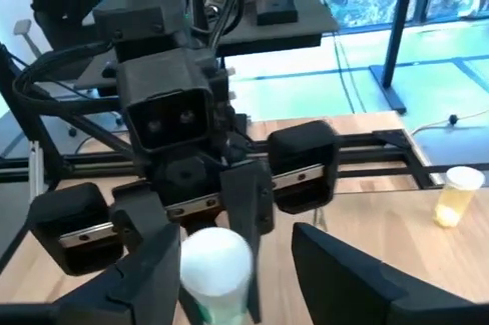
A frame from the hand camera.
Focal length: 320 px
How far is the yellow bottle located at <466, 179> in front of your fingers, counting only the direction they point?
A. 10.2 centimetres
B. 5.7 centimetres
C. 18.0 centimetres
C
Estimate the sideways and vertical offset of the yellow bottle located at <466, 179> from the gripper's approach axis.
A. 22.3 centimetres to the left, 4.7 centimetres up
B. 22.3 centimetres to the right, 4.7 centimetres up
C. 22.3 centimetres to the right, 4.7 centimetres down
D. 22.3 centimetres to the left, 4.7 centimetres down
C
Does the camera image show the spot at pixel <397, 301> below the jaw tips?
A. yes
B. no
A
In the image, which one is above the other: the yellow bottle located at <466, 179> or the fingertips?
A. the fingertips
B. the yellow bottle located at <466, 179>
B
